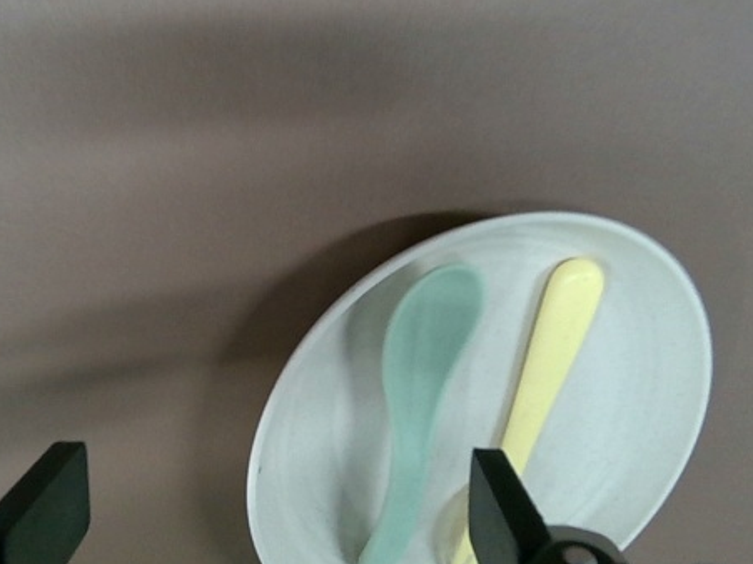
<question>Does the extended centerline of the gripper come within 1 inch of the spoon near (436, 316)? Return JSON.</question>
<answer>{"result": false}</answer>
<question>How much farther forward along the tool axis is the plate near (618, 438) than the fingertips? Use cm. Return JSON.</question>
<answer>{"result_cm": 12.8}</answer>
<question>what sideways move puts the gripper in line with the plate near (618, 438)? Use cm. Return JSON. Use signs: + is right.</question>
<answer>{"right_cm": 14.7}</answer>
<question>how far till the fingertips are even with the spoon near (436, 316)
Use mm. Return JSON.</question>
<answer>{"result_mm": 66}</answer>
